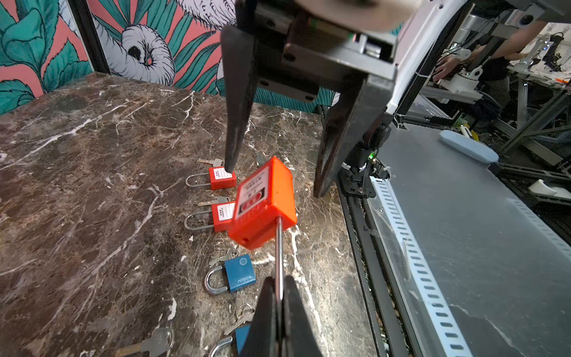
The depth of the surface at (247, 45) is 4 in.
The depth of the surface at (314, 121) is 25 in.
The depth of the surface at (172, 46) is 24 in.
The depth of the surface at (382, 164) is 20 in.
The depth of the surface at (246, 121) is 5 in.
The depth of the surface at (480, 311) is 12 in.
